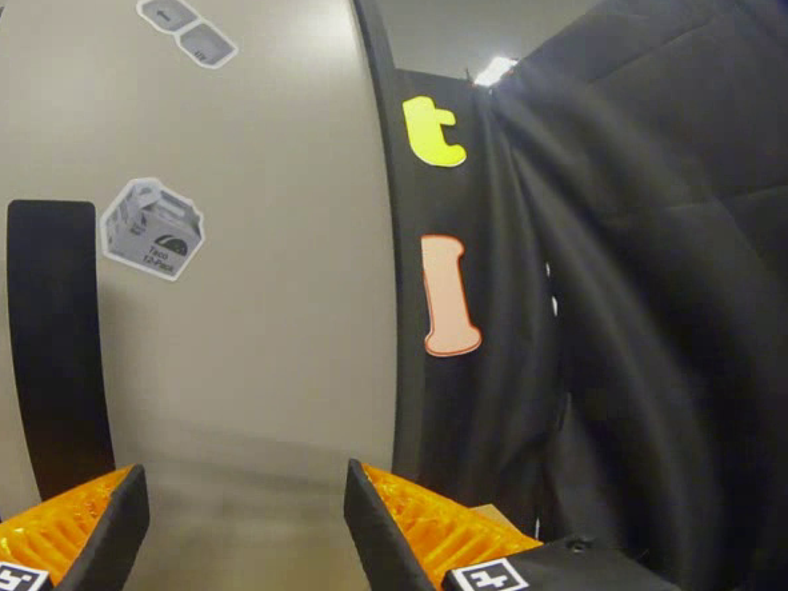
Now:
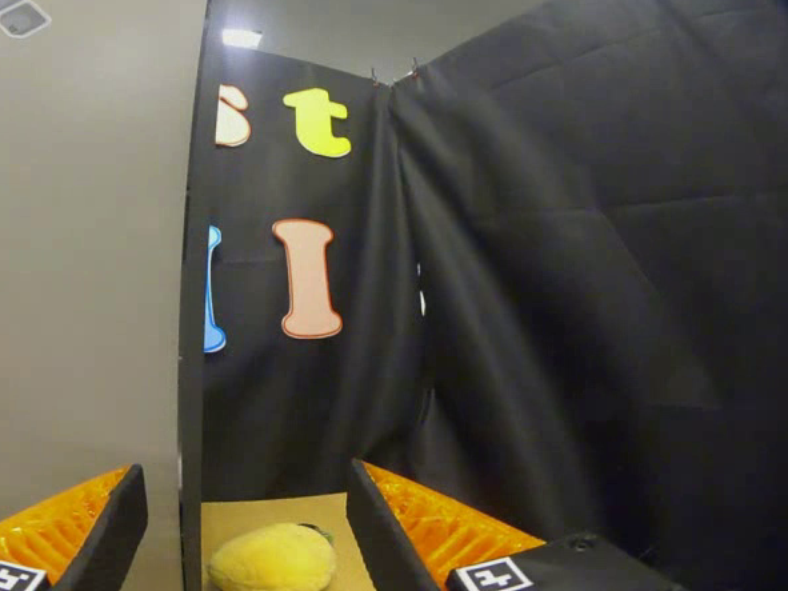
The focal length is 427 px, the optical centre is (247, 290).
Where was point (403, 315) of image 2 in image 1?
[537, 324]
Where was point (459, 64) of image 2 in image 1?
[555, 59]
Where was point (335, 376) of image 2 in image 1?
[475, 391]
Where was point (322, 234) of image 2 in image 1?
[454, 247]
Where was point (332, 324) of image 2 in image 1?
[472, 339]
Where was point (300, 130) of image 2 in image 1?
[413, 140]
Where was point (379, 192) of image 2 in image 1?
[499, 200]
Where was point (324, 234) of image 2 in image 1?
[456, 247]
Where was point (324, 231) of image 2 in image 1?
[456, 244]
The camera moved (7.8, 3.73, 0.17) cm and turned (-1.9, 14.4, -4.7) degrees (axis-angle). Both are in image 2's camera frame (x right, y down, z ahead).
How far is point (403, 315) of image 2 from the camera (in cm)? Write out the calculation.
In image 1: (537, 324)
Lens distortion: too large to triangulate
Depth by eye ≈ 101.1 cm
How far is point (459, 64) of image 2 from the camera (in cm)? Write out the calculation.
In image 1: (555, 59)
Lens distortion: too large to triangulate
Depth by eye ≈ 88.9 cm
